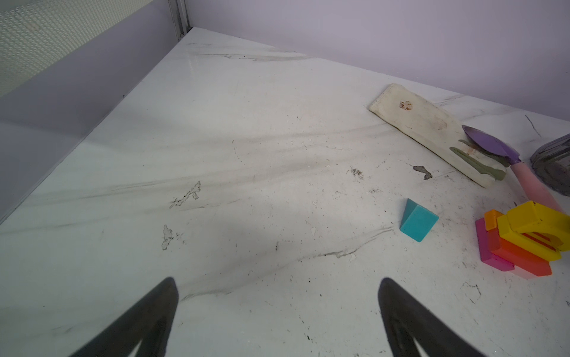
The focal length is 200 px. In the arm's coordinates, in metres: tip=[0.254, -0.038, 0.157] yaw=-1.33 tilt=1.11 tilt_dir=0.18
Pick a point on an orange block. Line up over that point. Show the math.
Orange block: pixel (491, 214)
Spot straight below the gripper: (260, 316)
Offset right in the image ≈ 0.317 m
Offset up in the image ≈ 0.109 m
Image right, in the arm's axes = (cos(yaw), sin(yaw)) = (cos(-1.33), sin(-1.33)) = (0.238, -0.971)
Image up, in the arm's axes = (-sin(yaw), cos(yaw)) = (0.971, 0.238)
Move = offset right × image right + offset up × image up = 0.317 × (0.238, -0.971) + 0.109 × (0.971, 0.238) = (0.181, -0.282) m
New position = tip + move = (0.254, -0.038) + (0.181, -0.282) = (0.435, -0.320) m
Distance to move = √(0.181² + (-0.282)²) = 0.335 m
Lined up to begin with (within 0.02 m)? 0.335 ≥ 0.02, so no
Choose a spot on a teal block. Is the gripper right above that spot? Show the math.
Teal block: pixel (418, 220)
Spot straight below the gripper: (260, 316)
Offset right in the image ≈ 0.207 m
Offset up in the image ≈ 0.100 m
Image right, in the arm's axes = (cos(yaw), sin(yaw)) = (cos(-1.33), sin(-1.33)) = (0.238, -0.971)
Image up, in the arm's axes = (-sin(yaw), cos(yaw)) = (0.971, 0.238)
Move = offset right × image right + offset up × image up = 0.207 × (0.238, -0.971) + 0.100 × (0.971, 0.238) = (0.146, -0.177) m
New position = tip + move = (0.254, -0.038) + (0.146, -0.177) = (0.400, -0.215) m
Distance to move = √(0.146² + (-0.177)²) = 0.229 m
Lined up (within 0.02 m)? 0.229 ≥ 0.02, so no
